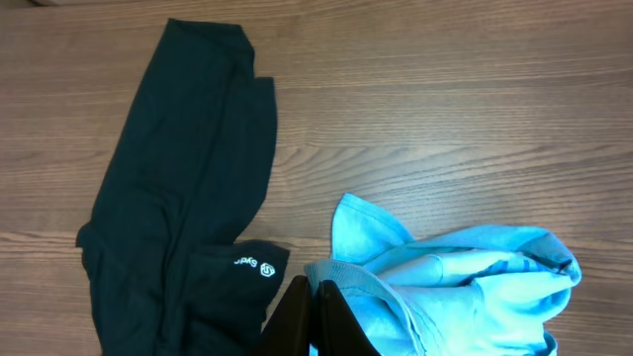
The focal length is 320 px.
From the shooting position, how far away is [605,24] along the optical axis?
437 millimetres

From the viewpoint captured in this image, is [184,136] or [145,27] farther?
[145,27]

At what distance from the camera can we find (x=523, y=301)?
0.313 m

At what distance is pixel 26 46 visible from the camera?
1.732 feet

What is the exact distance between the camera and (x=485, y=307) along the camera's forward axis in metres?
0.309

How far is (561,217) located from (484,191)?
97mm

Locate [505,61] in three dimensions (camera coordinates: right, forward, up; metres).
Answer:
(0.260, 0.441, 0.162)

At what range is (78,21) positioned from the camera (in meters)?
0.527

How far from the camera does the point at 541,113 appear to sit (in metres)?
0.424

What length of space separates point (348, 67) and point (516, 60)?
0.761 feet

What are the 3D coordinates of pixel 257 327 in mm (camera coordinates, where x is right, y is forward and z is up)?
(-76, 403, -188)

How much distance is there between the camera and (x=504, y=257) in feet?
1.113

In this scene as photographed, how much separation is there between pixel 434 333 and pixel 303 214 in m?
0.212

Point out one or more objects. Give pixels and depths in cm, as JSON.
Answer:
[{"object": "small white logo", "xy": [254, 262], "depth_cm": 40.8}]

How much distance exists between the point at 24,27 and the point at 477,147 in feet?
2.442

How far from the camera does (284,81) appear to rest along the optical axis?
0.470 m

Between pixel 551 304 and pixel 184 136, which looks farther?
pixel 184 136

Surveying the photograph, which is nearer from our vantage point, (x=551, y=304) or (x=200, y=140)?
(x=551, y=304)
